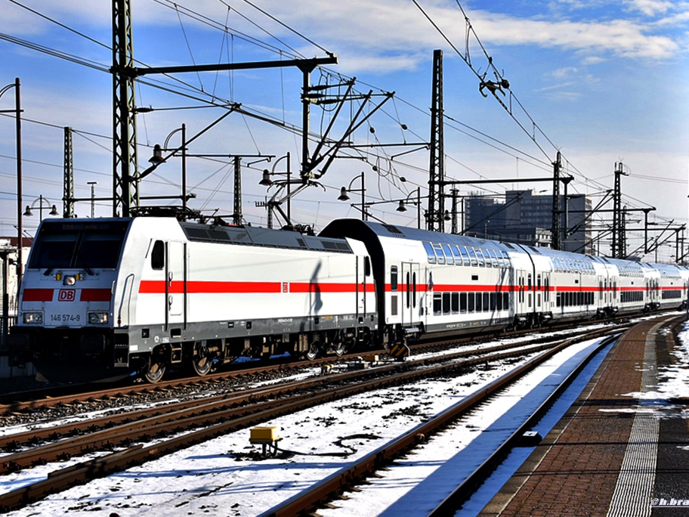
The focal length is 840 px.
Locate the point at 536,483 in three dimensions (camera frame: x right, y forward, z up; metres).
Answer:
(2.12, 9.31, -2.48)

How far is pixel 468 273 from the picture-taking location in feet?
112

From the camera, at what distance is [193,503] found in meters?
8.90

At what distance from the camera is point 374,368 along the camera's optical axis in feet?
75.3

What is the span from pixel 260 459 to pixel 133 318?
7.09 m

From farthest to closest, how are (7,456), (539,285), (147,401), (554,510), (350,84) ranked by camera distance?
1. (539,285)
2. (350,84)
3. (147,401)
4. (7,456)
5. (554,510)

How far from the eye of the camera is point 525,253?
41.8 metres

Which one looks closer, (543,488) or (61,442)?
(543,488)

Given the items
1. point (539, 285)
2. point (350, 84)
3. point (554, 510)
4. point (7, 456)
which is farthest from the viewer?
point (539, 285)

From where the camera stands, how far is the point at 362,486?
974 centimetres

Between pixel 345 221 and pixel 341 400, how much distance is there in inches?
504

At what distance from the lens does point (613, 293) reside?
59.9 metres

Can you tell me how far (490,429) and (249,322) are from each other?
9.02 m

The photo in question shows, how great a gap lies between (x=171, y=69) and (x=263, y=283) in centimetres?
588

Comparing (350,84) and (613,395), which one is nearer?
(613,395)

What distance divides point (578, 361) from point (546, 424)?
41.7 ft

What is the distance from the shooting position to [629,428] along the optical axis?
505 inches

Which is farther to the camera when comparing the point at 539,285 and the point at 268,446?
the point at 539,285

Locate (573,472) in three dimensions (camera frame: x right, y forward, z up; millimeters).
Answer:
(2665, 9836, -2490)

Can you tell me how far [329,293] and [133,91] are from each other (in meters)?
8.84

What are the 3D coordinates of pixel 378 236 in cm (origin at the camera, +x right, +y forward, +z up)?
(112, 2810, 72)

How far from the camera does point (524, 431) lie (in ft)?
42.2

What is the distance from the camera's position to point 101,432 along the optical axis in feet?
40.3
